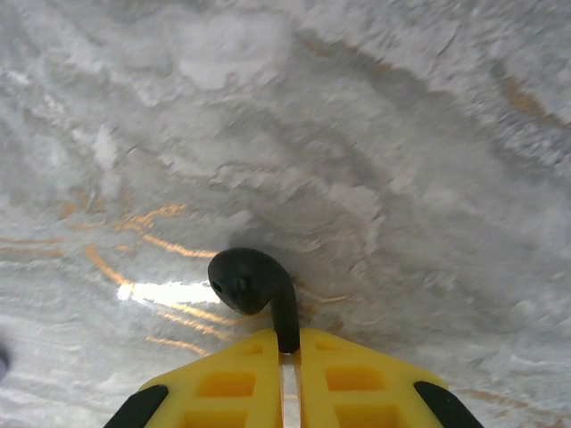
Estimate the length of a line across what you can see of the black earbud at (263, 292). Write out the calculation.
True size ≈ 2.7 cm
Endpoints: (217, 254), (298, 322)
Size in pixels = √((298 − 217)² + (322 − 254)²) = 106 px
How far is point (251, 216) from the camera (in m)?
0.084
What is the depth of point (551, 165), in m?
0.076
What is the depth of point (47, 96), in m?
0.079
